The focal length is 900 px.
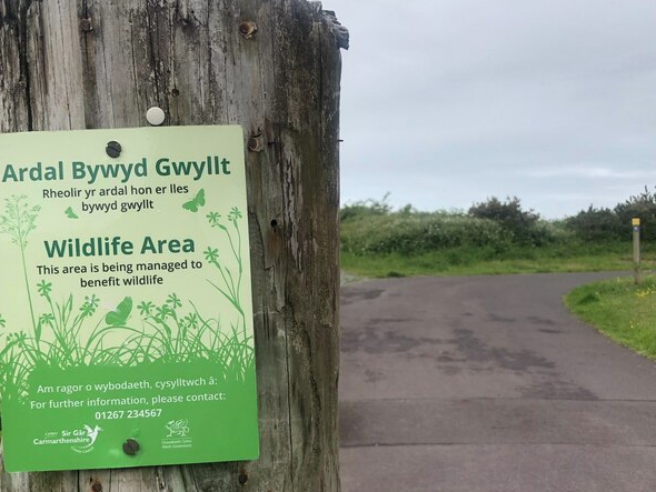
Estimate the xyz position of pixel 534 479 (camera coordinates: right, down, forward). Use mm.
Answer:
(1588, 1797, 6762)

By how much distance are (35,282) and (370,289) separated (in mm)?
20754

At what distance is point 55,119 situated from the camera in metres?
1.70

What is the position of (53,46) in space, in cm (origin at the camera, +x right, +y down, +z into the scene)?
(-49, -36, 169)

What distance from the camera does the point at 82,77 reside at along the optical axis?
1691mm

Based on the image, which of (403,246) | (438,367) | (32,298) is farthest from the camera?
(403,246)

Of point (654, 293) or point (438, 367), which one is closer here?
point (438, 367)

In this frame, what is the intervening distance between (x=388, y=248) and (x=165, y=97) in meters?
31.0

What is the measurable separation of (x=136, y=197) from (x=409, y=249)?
3089cm

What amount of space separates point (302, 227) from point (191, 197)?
8.6 inches

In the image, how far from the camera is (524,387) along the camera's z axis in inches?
410

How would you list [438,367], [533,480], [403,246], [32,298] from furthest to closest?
1. [403,246]
2. [438,367]
3. [533,480]
4. [32,298]

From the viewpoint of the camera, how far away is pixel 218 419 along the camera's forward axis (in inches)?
66.0

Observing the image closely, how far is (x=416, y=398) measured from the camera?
9801mm

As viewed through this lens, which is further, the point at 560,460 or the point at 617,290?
the point at 617,290

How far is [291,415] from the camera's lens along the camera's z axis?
1743 millimetres

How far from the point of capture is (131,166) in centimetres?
169

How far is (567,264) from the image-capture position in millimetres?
31427

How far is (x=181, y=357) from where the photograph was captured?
1.67 m

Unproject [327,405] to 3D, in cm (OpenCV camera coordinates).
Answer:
(0, 33, 182)

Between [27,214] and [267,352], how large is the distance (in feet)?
1.65

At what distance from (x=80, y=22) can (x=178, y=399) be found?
2.31ft

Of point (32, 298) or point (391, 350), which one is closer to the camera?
point (32, 298)
